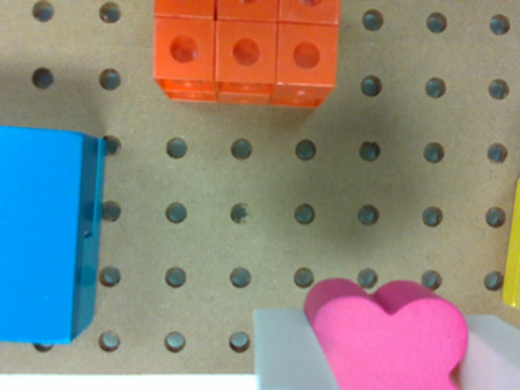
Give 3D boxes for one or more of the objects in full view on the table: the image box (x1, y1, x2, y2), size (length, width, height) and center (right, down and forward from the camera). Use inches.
orange cube block: [153, 18, 214, 94]; [0.8, 0.7, 1.5]; [-0.9, -1.8, 6.9] in
orange cube block: [271, 24, 338, 107]; [0.8, 0.7, 1.6]; [0.6, -1.7, 6.9] in

